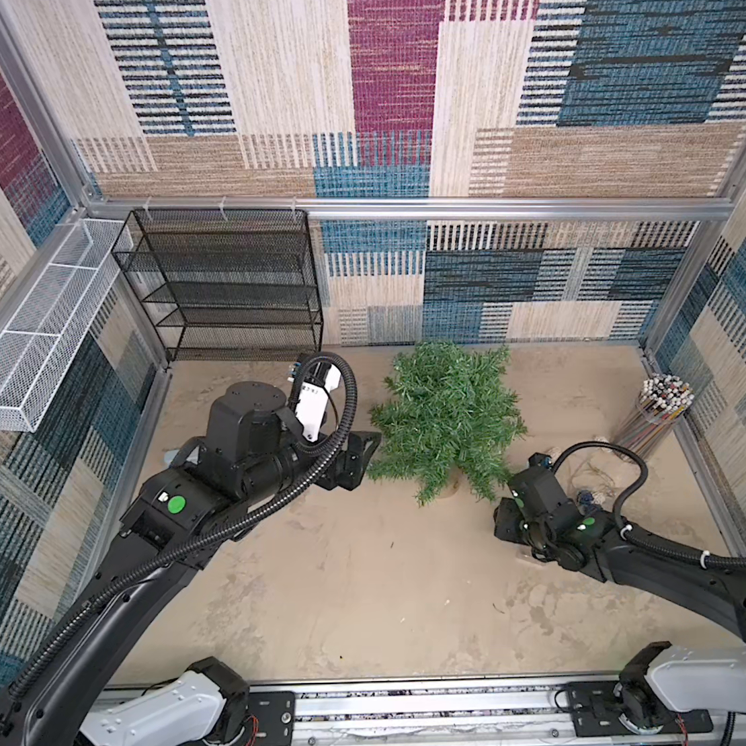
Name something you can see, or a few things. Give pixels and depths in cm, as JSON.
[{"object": "black mesh shelf rack", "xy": [198, 275], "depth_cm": 110.5}]
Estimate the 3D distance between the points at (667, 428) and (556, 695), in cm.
50.2
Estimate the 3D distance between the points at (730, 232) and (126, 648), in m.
1.17
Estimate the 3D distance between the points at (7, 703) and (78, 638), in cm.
6.0
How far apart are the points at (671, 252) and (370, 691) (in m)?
1.03
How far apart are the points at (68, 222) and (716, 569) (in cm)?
109.6
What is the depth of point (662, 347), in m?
1.24
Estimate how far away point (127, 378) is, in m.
1.13
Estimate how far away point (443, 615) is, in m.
0.84
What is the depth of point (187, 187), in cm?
94.0
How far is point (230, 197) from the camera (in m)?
0.96
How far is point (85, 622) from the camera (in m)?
0.40
